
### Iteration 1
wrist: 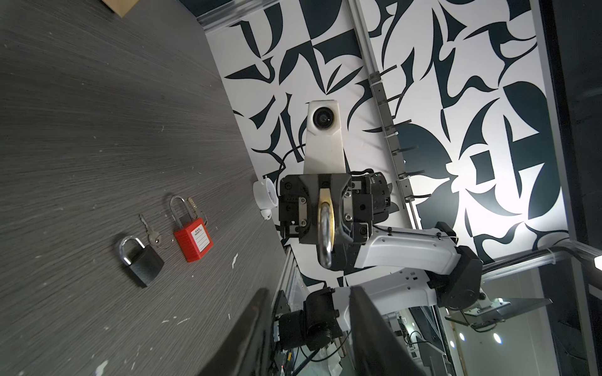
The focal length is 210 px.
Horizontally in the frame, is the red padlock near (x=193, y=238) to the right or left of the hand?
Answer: left
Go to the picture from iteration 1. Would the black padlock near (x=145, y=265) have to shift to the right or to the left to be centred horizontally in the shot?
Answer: right

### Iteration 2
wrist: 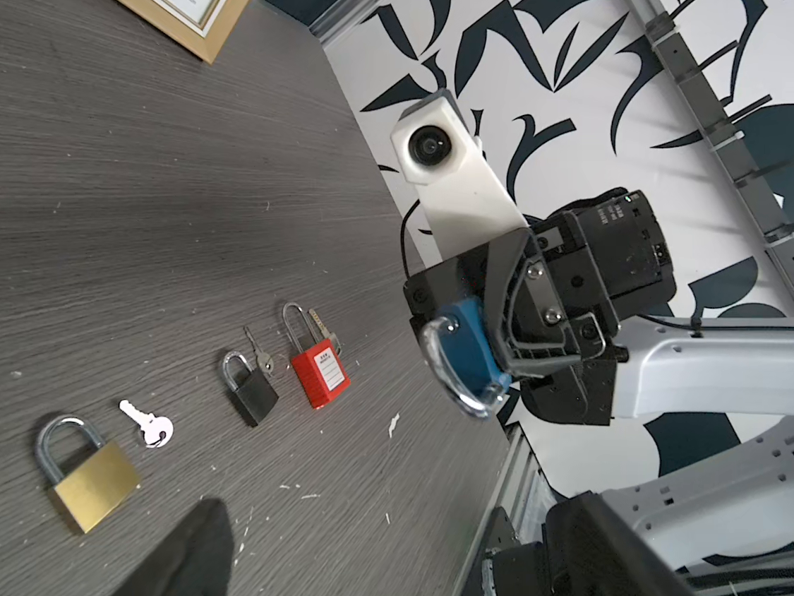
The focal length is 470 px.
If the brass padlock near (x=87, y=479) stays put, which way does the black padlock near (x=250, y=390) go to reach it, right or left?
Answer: left
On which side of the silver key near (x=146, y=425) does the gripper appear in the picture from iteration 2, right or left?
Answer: right
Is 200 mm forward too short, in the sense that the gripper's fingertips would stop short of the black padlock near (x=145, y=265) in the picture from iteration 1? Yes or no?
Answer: no
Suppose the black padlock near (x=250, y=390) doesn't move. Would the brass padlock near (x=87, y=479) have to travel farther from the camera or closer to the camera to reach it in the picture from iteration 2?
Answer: farther
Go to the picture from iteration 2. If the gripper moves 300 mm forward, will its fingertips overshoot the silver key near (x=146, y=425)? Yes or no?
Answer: yes
